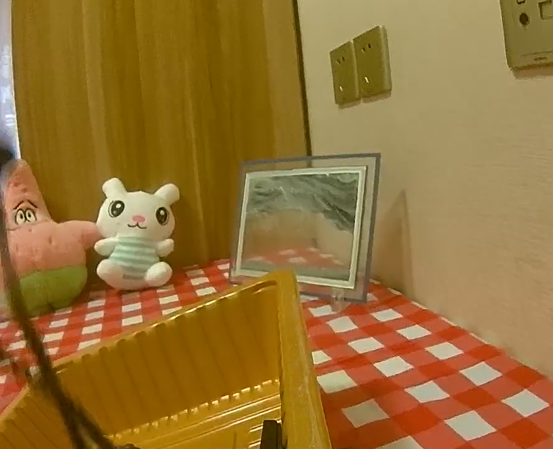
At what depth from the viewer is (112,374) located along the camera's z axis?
27.0 centimetres

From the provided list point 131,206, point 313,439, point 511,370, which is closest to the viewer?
point 313,439

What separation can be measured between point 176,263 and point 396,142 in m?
0.432

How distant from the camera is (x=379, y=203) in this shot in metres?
0.598

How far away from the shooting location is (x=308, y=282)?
551 millimetres

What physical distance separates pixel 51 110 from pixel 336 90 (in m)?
0.459

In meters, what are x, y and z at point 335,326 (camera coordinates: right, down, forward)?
(0.061, 0.104, 0.468)

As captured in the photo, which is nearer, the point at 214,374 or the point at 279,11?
the point at 214,374

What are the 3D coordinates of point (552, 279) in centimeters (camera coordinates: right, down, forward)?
(21.2, 3.4, 31.2)

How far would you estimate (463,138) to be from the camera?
410 mm

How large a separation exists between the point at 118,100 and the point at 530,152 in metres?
0.630

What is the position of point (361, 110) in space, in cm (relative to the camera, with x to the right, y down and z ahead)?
(11.3, -15.9, 61.8)

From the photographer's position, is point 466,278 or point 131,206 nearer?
point 466,278

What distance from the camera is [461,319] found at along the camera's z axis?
0.440m

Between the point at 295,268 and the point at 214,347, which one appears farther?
the point at 295,268

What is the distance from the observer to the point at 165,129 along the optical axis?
0.759 metres

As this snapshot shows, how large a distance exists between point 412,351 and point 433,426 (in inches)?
4.69

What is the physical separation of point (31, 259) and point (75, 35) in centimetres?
38.6

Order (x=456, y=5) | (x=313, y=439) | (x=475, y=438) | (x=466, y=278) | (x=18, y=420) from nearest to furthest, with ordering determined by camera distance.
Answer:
(x=313, y=439), (x=18, y=420), (x=475, y=438), (x=456, y=5), (x=466, y=278)

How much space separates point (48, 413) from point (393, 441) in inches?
8.67

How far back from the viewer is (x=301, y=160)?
1.918ft

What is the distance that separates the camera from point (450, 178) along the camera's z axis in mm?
439

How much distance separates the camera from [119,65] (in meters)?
0.724
